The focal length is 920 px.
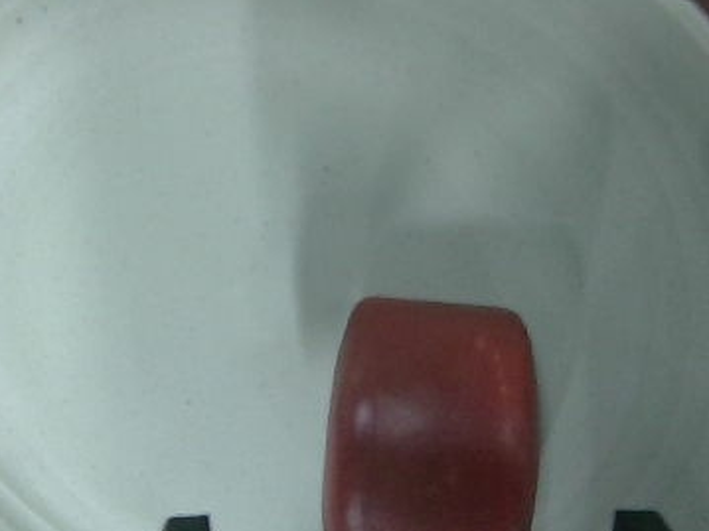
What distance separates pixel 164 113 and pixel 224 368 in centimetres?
5.6

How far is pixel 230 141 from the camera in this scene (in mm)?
169

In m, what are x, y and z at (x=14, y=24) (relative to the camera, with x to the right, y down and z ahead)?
(-0.061, -0.043, 0.161)

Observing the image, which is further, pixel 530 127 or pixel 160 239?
pixel 160 239

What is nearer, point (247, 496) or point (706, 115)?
point (706, 115)

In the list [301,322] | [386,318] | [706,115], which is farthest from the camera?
[301,322]

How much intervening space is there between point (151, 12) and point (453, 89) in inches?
2.15

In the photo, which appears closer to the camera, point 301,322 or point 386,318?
point 386,318

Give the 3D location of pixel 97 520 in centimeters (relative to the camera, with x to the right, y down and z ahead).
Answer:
(-6.0, 6.0, 21.5)

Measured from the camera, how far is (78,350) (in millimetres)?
196

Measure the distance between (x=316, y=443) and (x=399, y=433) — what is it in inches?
2.01

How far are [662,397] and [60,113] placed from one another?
0.416 ft

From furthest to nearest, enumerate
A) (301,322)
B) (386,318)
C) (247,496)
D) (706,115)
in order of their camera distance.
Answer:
(247,496) > (301,322) > (386,318) > (706,115)

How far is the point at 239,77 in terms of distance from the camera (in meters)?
0.163

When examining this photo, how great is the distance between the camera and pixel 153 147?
0.172 meters

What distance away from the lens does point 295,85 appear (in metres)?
0.162

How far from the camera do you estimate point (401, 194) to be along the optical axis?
170 mm

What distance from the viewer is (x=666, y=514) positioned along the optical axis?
184 mm

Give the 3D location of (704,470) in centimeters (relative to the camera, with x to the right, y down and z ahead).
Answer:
(6.6, 3.9, 17.7)

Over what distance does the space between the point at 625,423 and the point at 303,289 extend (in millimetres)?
69

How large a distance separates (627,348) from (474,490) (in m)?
0.046

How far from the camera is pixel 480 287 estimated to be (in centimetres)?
17.7

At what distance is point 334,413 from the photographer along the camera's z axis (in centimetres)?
15.7
